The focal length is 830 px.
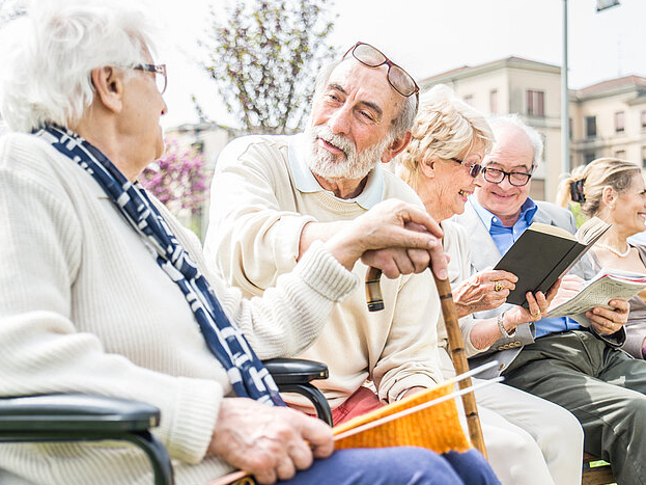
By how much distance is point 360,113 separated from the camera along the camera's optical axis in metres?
2.55

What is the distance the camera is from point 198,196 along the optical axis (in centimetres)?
1059

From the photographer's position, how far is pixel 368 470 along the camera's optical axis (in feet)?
4.54

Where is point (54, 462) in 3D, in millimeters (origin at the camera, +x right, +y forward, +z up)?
(-437, 1388, -359)

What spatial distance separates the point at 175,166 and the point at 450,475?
9.00 meters

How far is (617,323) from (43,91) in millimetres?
2214

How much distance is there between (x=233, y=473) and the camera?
142cm

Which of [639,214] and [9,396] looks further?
[639,214]

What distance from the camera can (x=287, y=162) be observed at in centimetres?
259

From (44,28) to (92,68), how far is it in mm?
116

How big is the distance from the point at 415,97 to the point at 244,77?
603 cm

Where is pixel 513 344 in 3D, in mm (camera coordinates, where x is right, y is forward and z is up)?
(677, 2904, -360)

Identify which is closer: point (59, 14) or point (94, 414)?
point (94, 414)

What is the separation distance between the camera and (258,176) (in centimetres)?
246

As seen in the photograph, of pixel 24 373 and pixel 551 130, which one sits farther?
pixel 551 130

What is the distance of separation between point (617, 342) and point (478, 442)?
59.0 inches

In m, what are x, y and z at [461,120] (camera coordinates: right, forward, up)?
(0.53, 3.16, 0.46)

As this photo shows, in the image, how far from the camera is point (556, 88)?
4498 cm

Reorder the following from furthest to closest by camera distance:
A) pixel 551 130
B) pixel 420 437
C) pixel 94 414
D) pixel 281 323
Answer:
pixel 551 130 > pixel 281 323 > pixel 420 437 > pixel 94 414

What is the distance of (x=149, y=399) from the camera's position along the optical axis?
1.36 m

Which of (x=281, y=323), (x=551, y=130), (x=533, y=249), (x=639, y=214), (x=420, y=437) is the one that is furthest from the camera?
(x=551, y=130)

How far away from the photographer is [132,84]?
1.73 meters

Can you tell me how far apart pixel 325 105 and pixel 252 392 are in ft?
3.87
